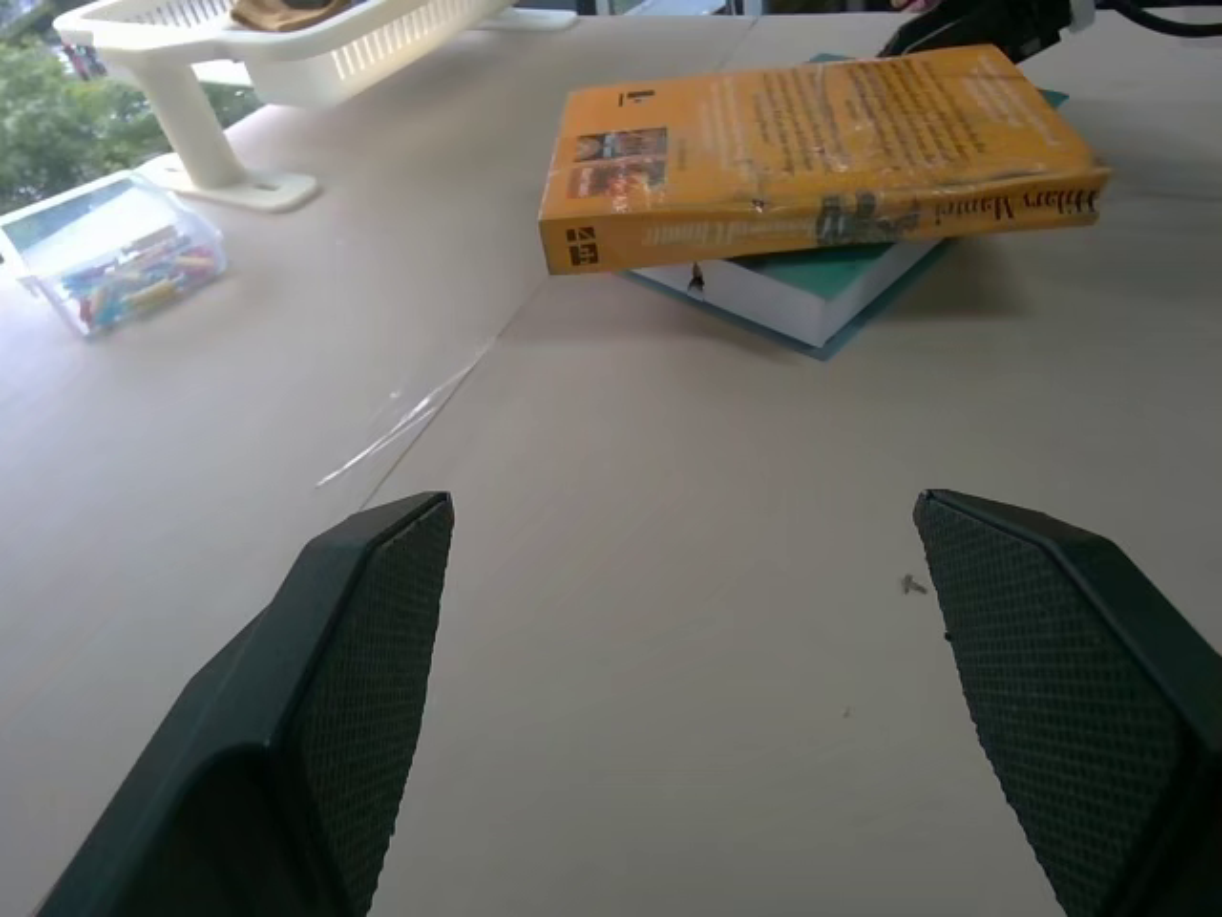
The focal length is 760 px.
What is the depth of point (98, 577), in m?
0.276
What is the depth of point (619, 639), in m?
0.224
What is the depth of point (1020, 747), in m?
0.078
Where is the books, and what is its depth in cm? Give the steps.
Pixel: (820, 157)
Opposite edges: (548, 182), (1074, 131)
Size in the image = √((1074 - 548)² + (182 - 131)²) = 528 px
Physical size ≈ 22.3 cm
Distance from the camera = focal length · physical size / size in the image = 760 · 22.3 / 528 = 32.1 cm
